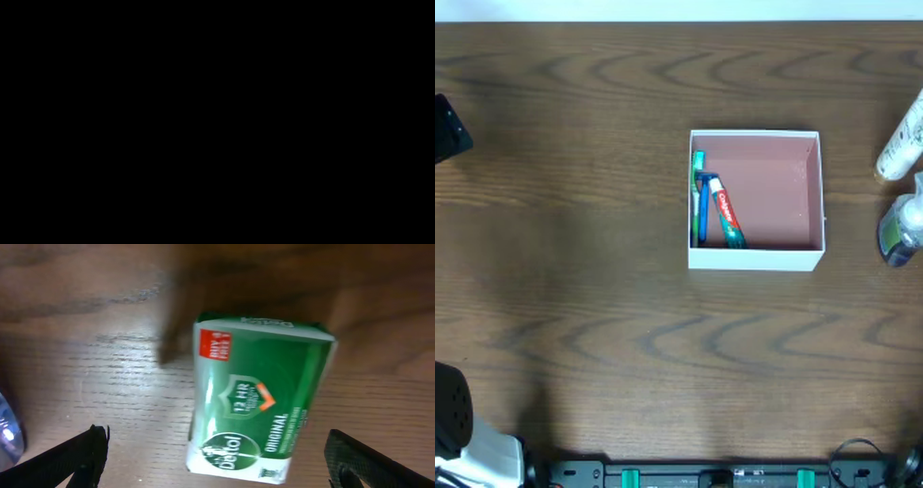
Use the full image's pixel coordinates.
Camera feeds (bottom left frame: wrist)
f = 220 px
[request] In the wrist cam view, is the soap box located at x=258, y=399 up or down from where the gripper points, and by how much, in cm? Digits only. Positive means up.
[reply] 2.0
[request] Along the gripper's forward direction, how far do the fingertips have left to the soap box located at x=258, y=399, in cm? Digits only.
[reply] 0.6
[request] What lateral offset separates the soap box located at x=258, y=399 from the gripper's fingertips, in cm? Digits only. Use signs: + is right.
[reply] 1.8
